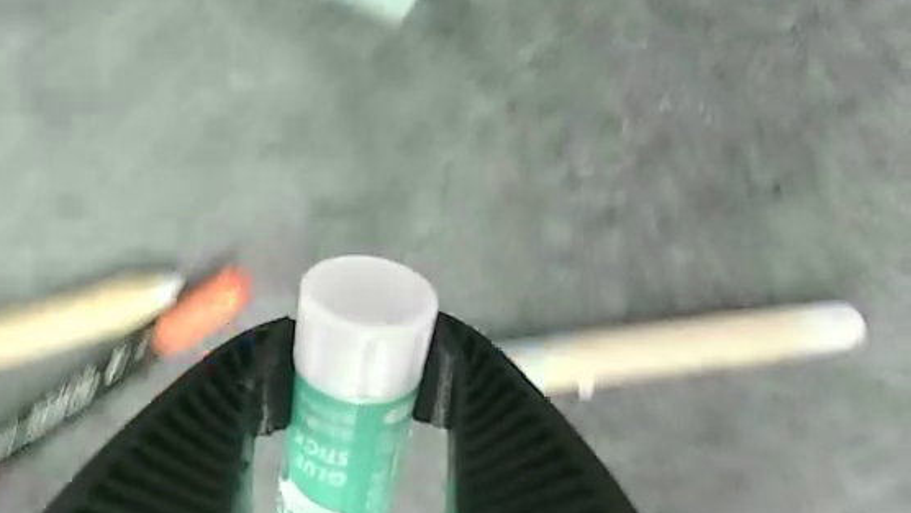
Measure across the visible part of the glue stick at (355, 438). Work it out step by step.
Real size ≈ 2.0 cm
Edge pixels: (286, 431), (403, 444)
Apparent size = √((403 - 286)² + (444 - 431)²) = 118 px
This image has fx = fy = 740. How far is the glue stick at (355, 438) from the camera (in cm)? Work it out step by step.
Depth = focal length × real size / apparent size = 740 × 2.0 / 118 = 12.5 cm
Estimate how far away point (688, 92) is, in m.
0.160
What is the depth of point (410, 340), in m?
0.115
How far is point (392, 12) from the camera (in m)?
0.155
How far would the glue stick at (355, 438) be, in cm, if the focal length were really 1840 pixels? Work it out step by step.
Depth = focal length × real size / apparent size = 1840 × 2.0 / 118 = 31.2 cm
